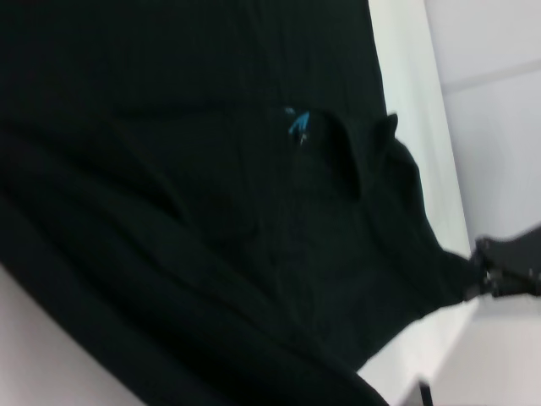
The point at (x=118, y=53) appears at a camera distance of 23.6 centimeters.
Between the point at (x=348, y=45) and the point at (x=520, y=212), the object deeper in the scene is the point at (x=520, y=212).
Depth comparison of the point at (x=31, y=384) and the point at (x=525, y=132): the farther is the point at (x=525, y=132).
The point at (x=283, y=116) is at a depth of 35.9 centimeters.
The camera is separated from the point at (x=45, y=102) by 19.7 centimeters.
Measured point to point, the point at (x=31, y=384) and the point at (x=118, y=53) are 14.4 centimeters apart.
